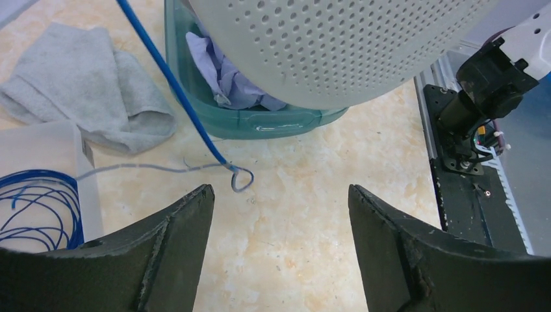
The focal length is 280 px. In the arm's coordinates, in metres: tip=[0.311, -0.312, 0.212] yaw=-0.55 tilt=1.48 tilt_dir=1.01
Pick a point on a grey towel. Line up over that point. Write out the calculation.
Grey towel: pixel (79, 80)
Spot straight below the gripper: (259, 274)
Offset right in the picture ≈ -0.238 m
Offset up in the picture ≈ 0.207 m
Picture right, in the arm's axes = (cos(yaw), sin(yaw)) = (cos(-0.55), sin(-0.55)) = (0.853, -0.523)
Picture up, in the arm's axes = (-sin(yaw), cos(yaw)) = (0.523, 0.853)
Move = offset right × picture right + offset up × picture up = -0.238 × (0.853, -0.523) + 0.207 × (0.523, 0.853) = (-0.095, 0.301) m
New position = tip + move = (0.311, -0.312) + (-0.095, 0.301) = (0.216, -0.011) m
Length of the move = √((-0.095)² + 0.301²) = 0.316 m
Already lined up (within 0.02 m)? 0.316 ≥ 0.02, so no
